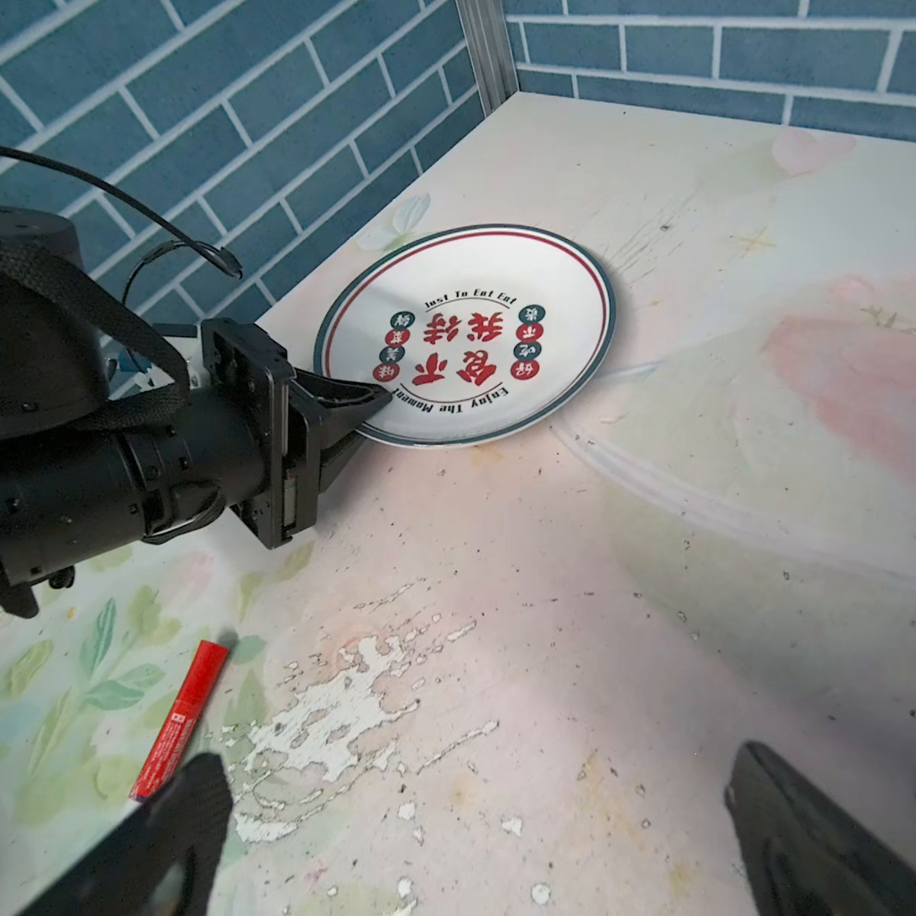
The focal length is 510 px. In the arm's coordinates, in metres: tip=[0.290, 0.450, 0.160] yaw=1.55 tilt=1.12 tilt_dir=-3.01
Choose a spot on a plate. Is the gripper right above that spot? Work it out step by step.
Plate: pixel (476, 319)
Where the gripper would land: (577, 833)
Gap right in the picture ~ -0.033 m
Gap up in the picture ~ 0.299 m
Picture right, in the arm's axes = (cos(yaw), sin(yaw)) = (cos(1.55), sin(1.55)) = (0.021, 1.000)
Picture up, in the arm's axes = (-sin(yaw), cos(yaw)) = (-1.000, 0.021)
Move = gap right * picture right + gap up * picture up = -0.033 * (0.021, 1.000) + 0.299 * (-1.000, 0.021) = (-0.300, -0.027) m
Target = tip + move = (0.290, 0.450) + (-0.300, -0.027) = (-0.010, 0.423) m
Length of the move = sqrt((-0.300)**2 + (-0.027)**2) = 0.301 m
Lined up (within 0.02 m)? 0.301 >= 0.02, so no
